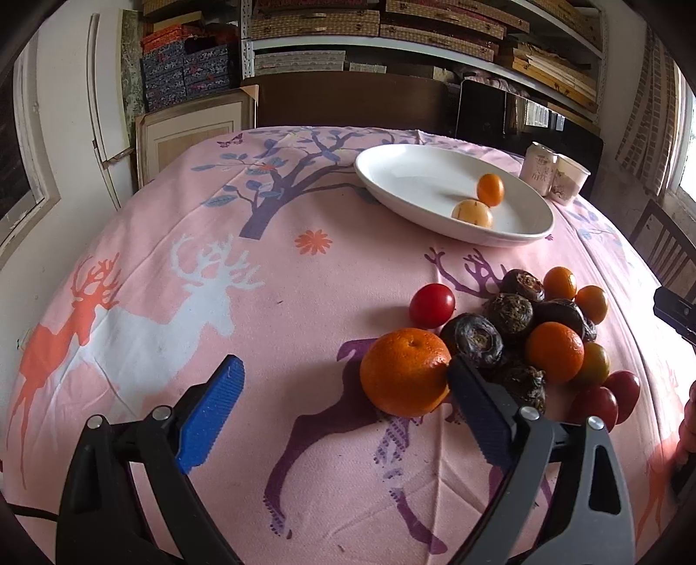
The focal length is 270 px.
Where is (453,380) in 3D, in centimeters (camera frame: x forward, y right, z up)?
(10.1, 4.6, -4.0)

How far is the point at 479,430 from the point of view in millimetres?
74

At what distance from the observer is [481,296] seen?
193 millimetres

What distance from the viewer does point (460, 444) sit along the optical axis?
0.384ft

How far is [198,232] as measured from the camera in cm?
23.1

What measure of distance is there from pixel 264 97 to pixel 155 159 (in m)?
0.60

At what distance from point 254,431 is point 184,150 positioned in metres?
1.27

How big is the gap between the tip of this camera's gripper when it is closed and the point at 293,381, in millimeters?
37

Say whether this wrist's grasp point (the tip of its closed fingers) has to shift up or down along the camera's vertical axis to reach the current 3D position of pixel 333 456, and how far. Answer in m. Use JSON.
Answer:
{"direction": "down", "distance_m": 0.050}

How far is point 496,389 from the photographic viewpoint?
0.255 feet

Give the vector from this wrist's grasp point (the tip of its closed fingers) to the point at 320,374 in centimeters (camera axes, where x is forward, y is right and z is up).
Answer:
(1.6, -1.4, -1.6)

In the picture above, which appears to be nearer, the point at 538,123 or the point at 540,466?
the point at 540,466

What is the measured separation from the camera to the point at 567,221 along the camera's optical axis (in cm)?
31.1

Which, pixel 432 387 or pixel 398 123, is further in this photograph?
pixel 398 123

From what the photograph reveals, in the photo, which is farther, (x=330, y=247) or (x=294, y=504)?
(x=330, y=247)

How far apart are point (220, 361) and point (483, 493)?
0.558 ft

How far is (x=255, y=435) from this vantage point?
0.390 ft

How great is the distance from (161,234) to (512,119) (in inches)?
51.35

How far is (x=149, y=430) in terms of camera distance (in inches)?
2.18

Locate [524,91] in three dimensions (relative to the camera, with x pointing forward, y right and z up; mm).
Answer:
(882, 948, 1027)

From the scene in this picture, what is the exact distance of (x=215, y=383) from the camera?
0.09 m

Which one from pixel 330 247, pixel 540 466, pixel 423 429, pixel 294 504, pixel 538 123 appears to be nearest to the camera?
pixel 540 466

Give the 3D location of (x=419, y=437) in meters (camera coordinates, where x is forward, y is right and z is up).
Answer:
(0.122, 0.039, -0.081)

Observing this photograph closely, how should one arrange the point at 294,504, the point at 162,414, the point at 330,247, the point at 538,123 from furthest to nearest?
the point at 538,123
the point at 330,247
the point at 294,504
the point at 162,414

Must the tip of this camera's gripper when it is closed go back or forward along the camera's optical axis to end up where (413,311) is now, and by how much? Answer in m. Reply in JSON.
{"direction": "forward", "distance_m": 0.033}

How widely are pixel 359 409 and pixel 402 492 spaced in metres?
0.05

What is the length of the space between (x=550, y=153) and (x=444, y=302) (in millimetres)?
404
